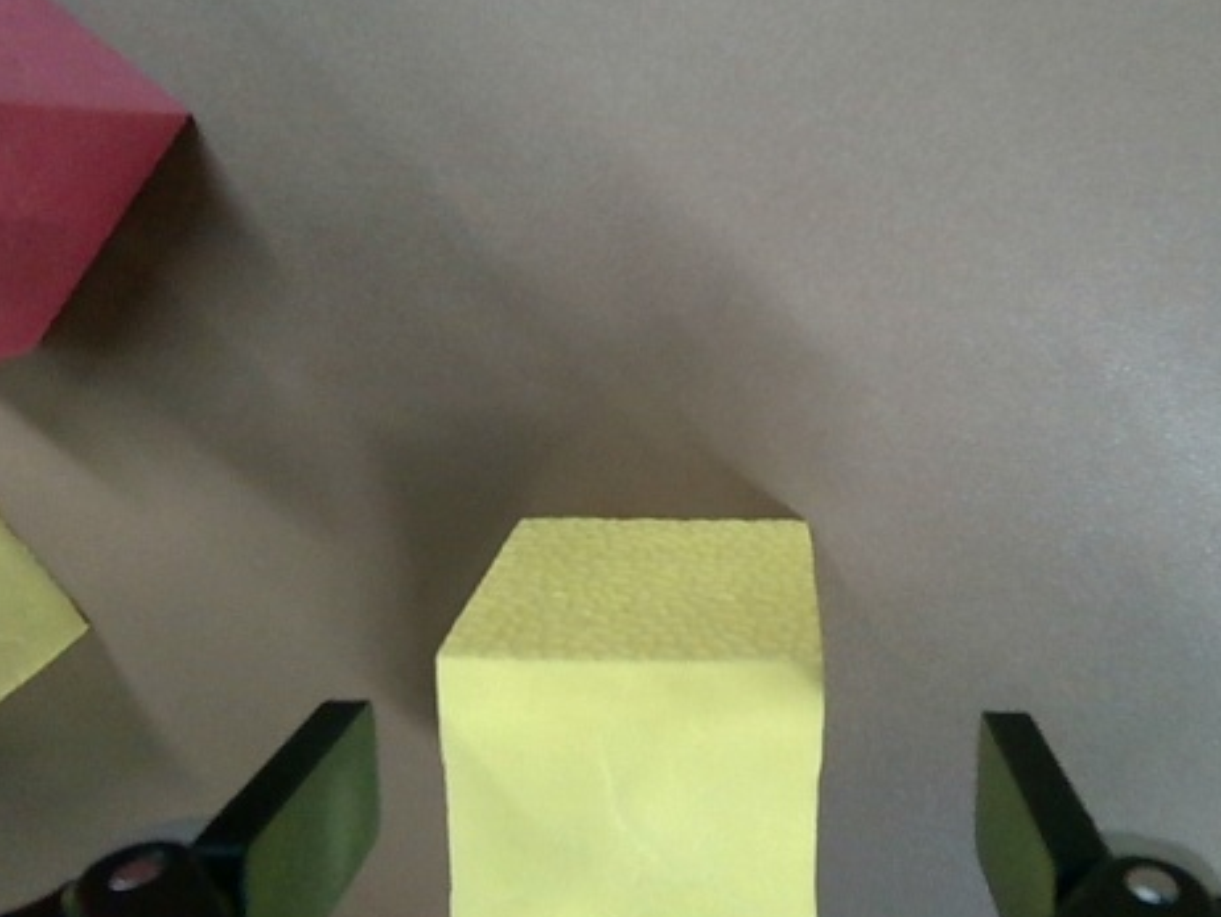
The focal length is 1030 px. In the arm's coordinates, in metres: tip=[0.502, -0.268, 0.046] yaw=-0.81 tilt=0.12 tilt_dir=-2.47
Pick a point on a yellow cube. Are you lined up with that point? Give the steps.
Yellow cube: at (632, 746)
Spot straight below the gripper: (678, 763)
Offset right in the image ≈ -0.005 m
Offset up in the image ≈ 0.013 m
Image right, in the arm's axes = (cos(yaw), sin(yaw)) = (cos(-0.81), sin(-0.81)) = (0.689, -0.724)
Image up, in the arm's axes = (-sin(yaw), cos(yaw)) = (0.724, 0.689)
Move = offset right · image right + offset up · image up = -0.005 · (0.689, -0.724) + 0.013 · (0.724, 0.689) = (0.006, 0.013) m
New position = tip + move = (0.502, -0.268) + (0.006, 0.013) = (0.508, -0.255) m
Distance to move = √(0.006² + 0.013²) = 0.014 m
Lined up (within 0.02 m)? 0.014 < 0.02, so yes
